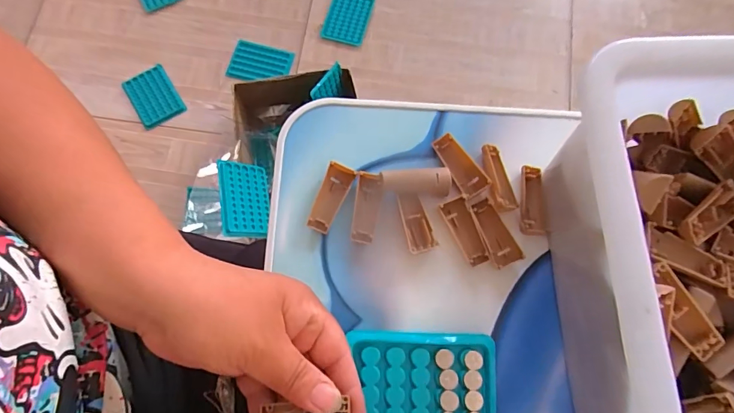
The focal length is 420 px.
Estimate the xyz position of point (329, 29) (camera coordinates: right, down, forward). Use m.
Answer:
(-0.088, -0.413, 0.972)

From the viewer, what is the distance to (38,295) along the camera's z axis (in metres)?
0.194

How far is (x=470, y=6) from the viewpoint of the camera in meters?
0.989

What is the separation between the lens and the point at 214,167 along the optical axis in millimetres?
690

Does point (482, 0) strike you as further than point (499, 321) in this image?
Yes

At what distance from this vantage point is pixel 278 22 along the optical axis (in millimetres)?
955

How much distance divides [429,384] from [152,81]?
0.900 m

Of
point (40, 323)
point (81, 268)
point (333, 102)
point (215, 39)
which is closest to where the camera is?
point (40, 323)

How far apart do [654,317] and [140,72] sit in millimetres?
1018

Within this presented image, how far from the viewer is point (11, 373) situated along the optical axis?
6.70 inches

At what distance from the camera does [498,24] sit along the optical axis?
0.983 meters

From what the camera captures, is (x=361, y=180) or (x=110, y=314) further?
(x=361, y=180)

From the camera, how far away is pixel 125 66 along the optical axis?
91.2 centimetres

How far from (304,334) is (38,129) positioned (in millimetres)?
185

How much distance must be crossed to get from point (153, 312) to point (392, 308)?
0.148 m

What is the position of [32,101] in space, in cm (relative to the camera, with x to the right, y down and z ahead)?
(-18.8, -5.9, 23.4)

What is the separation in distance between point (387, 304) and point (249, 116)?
0.640 metres

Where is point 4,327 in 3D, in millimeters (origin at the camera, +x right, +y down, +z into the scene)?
(-147, 49, 168)

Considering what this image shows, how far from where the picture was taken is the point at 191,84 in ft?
2.993

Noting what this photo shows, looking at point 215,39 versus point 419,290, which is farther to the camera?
point 215,39

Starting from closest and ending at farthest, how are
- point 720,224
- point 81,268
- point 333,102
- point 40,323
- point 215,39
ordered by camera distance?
point 40,323 → point 81,268 → point 720,224 → point 333,102 → point 215,39

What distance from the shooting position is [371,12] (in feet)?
3.208

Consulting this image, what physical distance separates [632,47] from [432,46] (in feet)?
2.655
